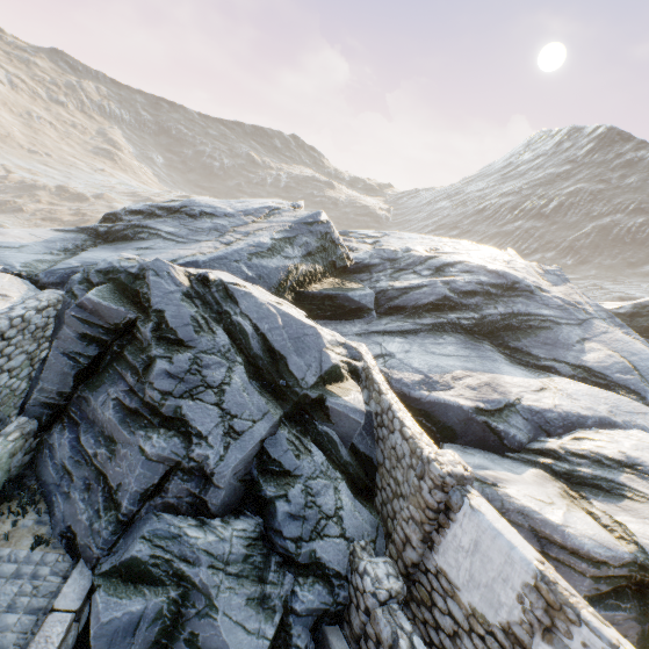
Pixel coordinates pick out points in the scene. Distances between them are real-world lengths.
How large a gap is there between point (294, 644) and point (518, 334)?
528 inches

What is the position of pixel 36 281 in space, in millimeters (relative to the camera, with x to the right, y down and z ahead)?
(-8303, -1266, 11005)

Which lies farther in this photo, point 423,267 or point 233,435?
point 423,267

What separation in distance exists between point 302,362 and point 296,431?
1.48 m

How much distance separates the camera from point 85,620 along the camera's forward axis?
6.18m

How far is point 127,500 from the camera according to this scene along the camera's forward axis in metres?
6.55

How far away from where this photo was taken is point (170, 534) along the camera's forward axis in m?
6.24

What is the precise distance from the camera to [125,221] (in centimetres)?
1686

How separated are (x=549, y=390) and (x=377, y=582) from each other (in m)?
8.91

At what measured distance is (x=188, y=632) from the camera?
578 cm

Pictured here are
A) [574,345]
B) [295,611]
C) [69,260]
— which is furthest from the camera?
[574,345]

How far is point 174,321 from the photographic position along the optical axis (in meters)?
7.74

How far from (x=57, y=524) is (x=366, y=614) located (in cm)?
570

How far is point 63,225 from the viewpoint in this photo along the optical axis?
2174 inches

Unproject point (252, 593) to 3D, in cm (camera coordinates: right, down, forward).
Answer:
(-115, 436, 625)

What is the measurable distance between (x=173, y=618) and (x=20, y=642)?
1.99 m

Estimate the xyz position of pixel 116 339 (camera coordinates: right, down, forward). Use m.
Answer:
(-4.40, 0.30, 8.08)

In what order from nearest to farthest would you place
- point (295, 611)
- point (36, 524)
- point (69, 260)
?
point (295, 611)
point (36, 524)
point (69, 260)

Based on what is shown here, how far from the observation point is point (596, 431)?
10.5 m

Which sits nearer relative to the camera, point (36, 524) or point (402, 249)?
point (36, 524)

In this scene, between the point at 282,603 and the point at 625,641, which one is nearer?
the point at 625,641

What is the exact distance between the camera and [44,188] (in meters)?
63.7

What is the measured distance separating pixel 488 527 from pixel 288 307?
667 centimetres
